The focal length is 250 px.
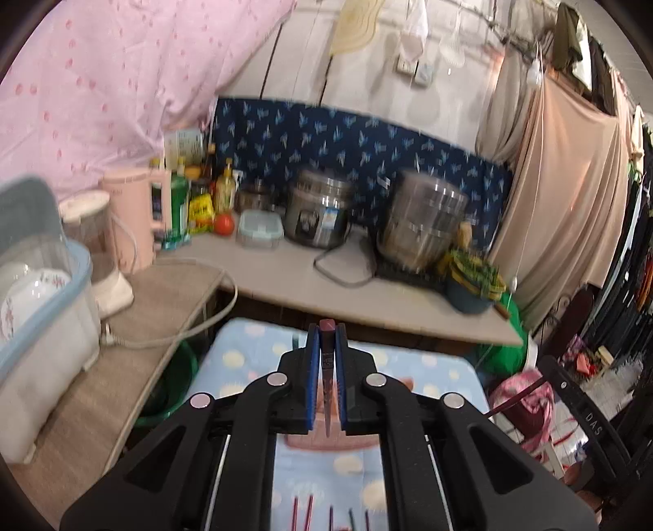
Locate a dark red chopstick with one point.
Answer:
[309, 512]

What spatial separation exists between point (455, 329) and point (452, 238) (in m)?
0.322

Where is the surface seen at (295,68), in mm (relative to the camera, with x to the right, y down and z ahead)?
(-148, -915, 902)

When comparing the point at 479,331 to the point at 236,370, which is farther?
the point at 479,331

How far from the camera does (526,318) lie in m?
1.104

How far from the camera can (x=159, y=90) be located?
539mm

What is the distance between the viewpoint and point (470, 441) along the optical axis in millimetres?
42

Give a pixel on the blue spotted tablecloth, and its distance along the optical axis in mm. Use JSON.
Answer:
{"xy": [249, 351], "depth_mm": 512}

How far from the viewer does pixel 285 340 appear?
1.859 ft

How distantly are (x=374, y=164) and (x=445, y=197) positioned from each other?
41.7cm

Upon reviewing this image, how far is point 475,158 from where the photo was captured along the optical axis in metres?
0.954

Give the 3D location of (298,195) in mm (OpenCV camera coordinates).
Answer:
(-99, -240, 839)

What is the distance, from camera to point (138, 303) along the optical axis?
1.413 ft

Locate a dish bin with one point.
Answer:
(39, 313)

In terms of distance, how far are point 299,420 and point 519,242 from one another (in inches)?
49.40

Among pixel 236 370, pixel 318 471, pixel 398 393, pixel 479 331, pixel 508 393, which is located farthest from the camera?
pixel 508 393

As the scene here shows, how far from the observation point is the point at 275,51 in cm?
85.2

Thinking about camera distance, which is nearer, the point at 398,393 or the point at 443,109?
the point at 398,393

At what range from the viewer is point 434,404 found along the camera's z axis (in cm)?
6.3

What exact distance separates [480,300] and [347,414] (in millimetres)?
841
